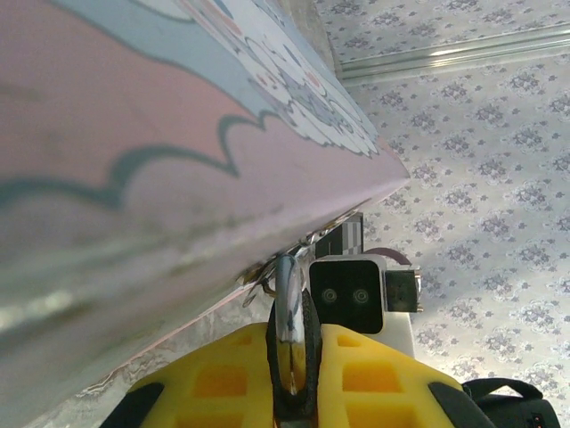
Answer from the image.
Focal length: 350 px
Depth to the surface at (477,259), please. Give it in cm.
69.2 centimetres
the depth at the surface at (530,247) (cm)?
65.9 centimetres
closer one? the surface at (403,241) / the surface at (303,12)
The surface at (303,12)
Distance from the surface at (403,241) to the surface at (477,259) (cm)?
14.8 centimetres
